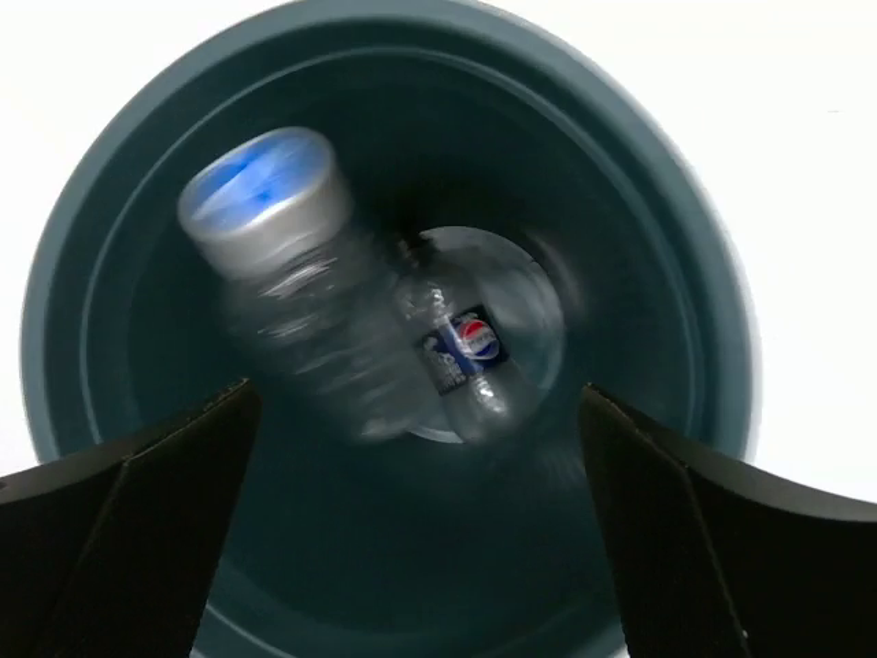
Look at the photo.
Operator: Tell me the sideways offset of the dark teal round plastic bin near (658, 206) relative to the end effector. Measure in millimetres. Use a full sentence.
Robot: To line the gripper up with the dark teal round plastic bin near (658, 206), it needs to move 71 mm to the right.
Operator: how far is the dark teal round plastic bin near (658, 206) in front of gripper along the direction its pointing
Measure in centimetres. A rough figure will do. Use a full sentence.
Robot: Counting only the direction the gripper points, the dark teal round plastic bin near (658, 206) is ahead of the jaw tips by 5 cm.
